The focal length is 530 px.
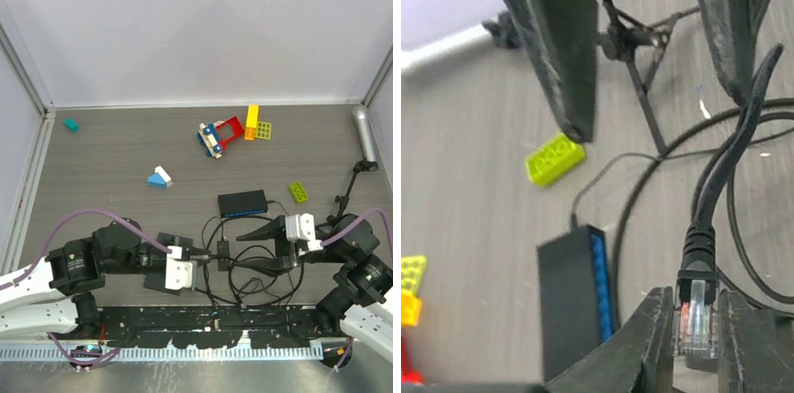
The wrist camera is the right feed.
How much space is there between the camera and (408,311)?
663 mm

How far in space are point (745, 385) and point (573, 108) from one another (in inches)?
4.34

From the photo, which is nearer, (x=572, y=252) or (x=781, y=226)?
(x=781, y=226)

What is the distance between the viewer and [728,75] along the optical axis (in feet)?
0.462

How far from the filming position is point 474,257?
2.112 feet

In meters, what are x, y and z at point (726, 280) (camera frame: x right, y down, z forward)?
(0.106, 0.069, 0.421)

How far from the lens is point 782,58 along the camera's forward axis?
481mm

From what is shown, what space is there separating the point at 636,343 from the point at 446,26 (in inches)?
34.26

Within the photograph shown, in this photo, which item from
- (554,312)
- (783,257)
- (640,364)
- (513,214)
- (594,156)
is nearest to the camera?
(640,364)

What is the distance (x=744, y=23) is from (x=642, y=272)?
359mm

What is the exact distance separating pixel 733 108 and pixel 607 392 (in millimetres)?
446

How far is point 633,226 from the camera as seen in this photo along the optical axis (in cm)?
51.4

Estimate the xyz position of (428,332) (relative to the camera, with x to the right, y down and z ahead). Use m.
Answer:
(-0.189, 0.156, 0.642)

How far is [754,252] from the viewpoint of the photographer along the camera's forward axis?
42.2cm

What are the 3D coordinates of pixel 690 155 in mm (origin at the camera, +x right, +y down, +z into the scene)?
(89, -39, 504)

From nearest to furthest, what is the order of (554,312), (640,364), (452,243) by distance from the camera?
(640,364), (554,312), (452,243)

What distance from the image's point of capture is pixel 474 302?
0.613 m

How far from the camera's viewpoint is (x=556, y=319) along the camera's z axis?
49.2cm

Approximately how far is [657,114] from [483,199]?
0.812 feet

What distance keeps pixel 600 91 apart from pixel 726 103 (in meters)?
0.172

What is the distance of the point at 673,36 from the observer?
0.585 meters

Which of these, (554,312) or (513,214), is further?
(513,214)

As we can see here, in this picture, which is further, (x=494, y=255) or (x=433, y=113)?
(x=433, y=113)
